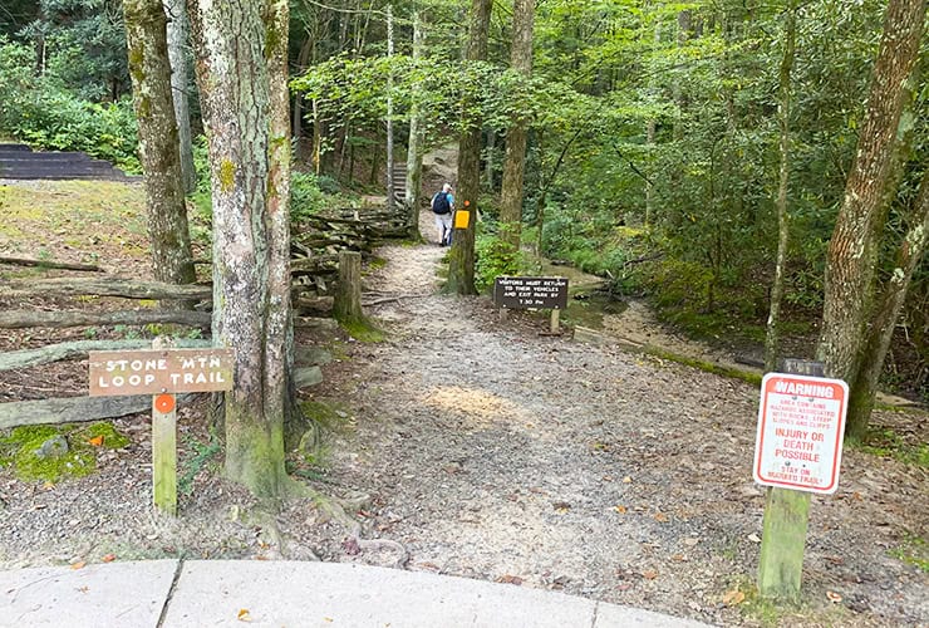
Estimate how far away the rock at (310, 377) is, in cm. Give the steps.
Endpoints: (293, 377), (323, 377)
True size: about 25.5 cm
Size in pixels = 323 - 293 = 30 px
Focal length: about 690 px
Depth = focal length * true size / size in pixels = 690 * 25.5 / 30 = 586.5 cm
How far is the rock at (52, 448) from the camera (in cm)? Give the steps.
Endpoints: (36, 454), (68, 441)
True size: about 23.0 cm
Size in pixels = sqrt((68 - 36)^2 + (454 - 441)^2) = 35 px
Depth = focal length * true size / size in pixels = 690 * 23.0 / 35 = 453.4 cm
